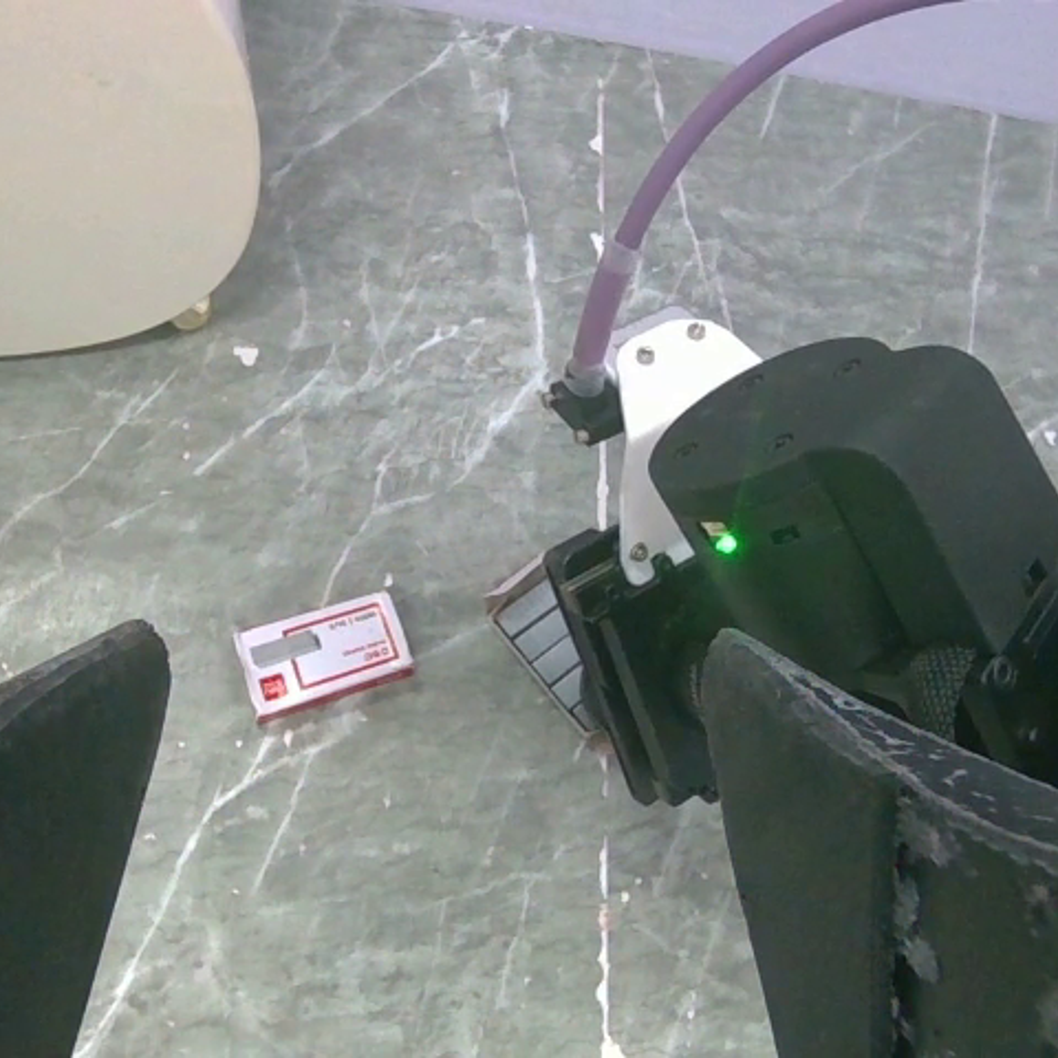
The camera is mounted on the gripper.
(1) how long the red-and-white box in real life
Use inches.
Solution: 2.6 inches
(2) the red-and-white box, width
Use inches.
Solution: 1.5 inches
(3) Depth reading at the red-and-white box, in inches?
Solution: 15.6 inches
